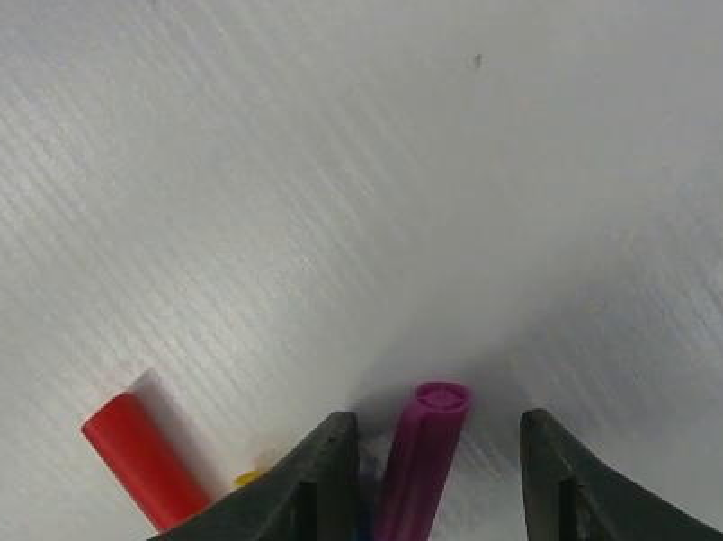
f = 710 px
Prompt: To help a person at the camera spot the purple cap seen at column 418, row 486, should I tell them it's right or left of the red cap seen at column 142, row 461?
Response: right

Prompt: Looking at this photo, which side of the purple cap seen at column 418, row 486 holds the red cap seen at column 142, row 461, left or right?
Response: left

